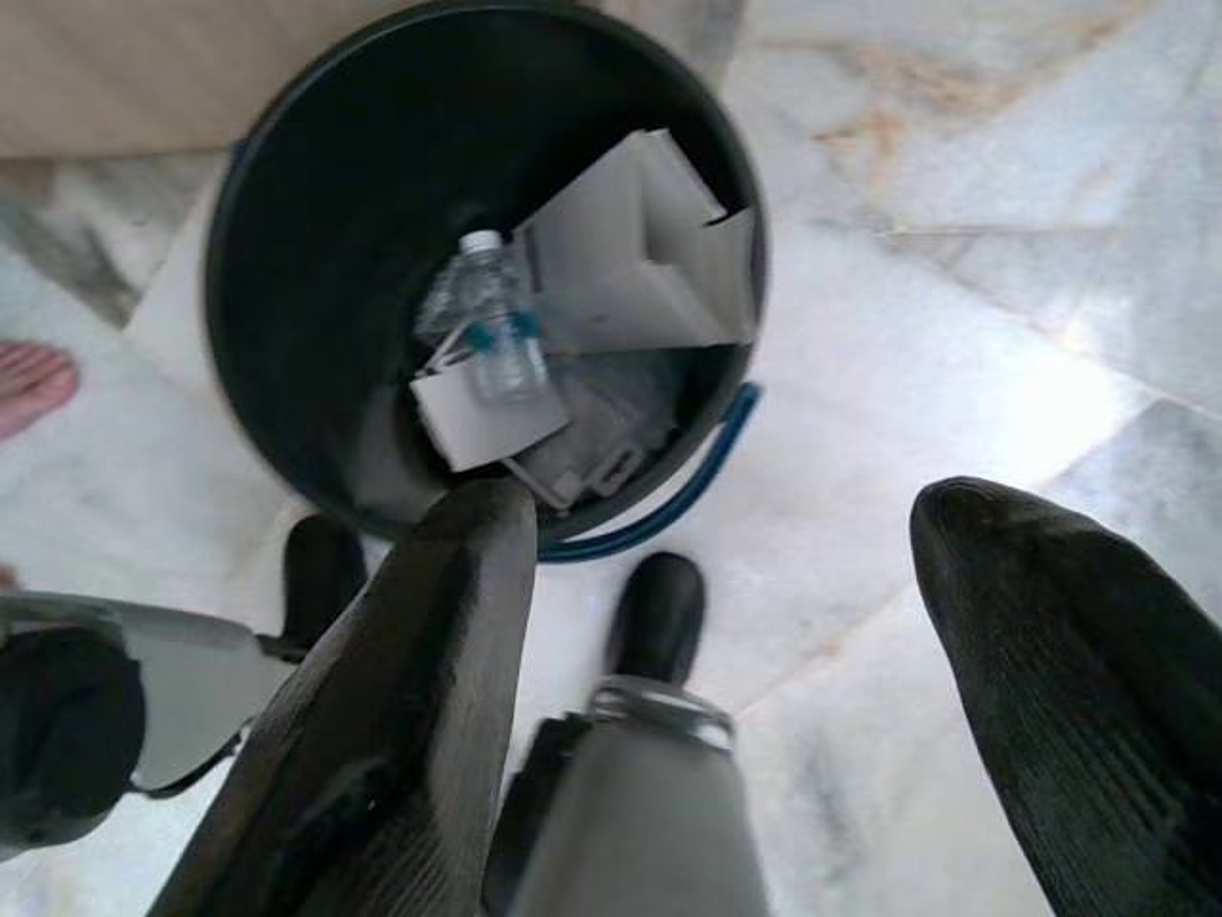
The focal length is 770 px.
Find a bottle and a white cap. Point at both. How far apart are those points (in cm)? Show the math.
Bottle: at (503, 333), depth ≈ 58.9 cm
White cap: at (485, 239), depth ≈ 59.2 cm
Offset in the image plane ≈ 7.3 cm
Depth offset = 59.2 - 58.9 = 0.3 cm
Distance = √(offset in the image plane² + depth offset²) = √(7.3² + 0.3²) = 7.3 cm
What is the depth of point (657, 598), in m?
0.613
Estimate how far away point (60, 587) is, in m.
0.698
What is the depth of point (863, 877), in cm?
60.8
